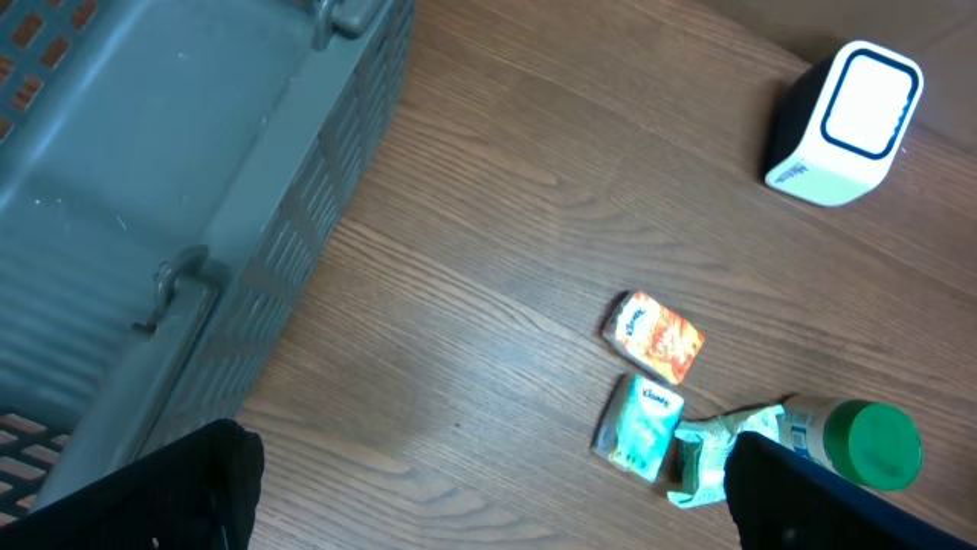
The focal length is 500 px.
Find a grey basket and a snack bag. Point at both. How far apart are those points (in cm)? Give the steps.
Grey basket: at (194, 109), depth ≈ 39.3 cm
Snack bag: at (657, 338), depth ≈ 42.2 cm
Difference across the image ≈ 42.2 cm
Depth difference = 42.2 - 39.3 = 2.9 cm
Straight-line distance = sqrt(difference across the image^2 + depth difference^2) = sqrt(42.2^2 + 2.9^2) = 42.3 cm
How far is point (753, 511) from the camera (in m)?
0.087
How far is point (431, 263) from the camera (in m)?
0.430
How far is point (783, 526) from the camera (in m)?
0.079
